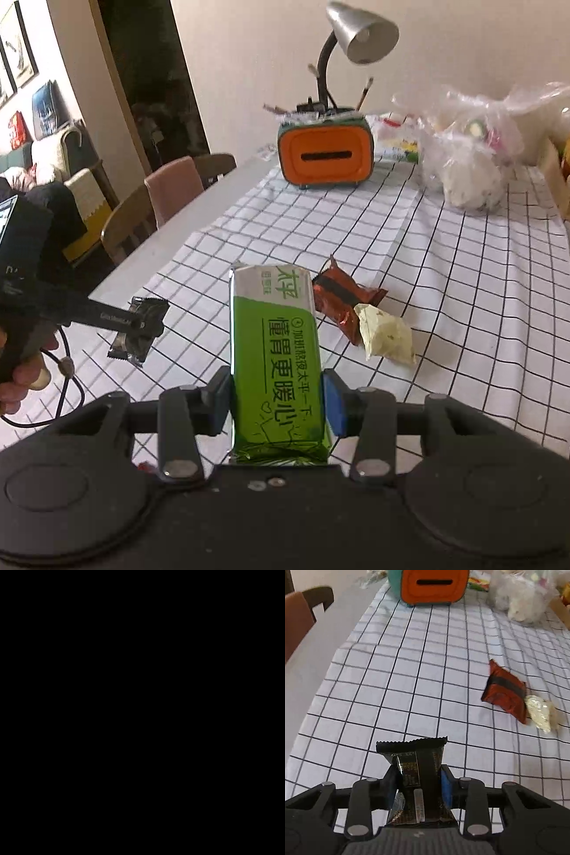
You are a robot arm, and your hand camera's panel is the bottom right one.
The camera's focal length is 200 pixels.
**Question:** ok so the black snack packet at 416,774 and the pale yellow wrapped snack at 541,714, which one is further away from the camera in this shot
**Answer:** the pale yellow wrapped snack

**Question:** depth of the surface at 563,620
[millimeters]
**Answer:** 607 mm

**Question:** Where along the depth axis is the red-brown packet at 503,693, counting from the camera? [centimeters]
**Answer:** 31.2 cm

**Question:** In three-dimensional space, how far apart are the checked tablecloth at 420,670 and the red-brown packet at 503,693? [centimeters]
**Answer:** 15.6 cm

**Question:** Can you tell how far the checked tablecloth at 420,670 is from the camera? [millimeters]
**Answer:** 375 mm

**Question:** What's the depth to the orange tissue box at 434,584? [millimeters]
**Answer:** 450 mm

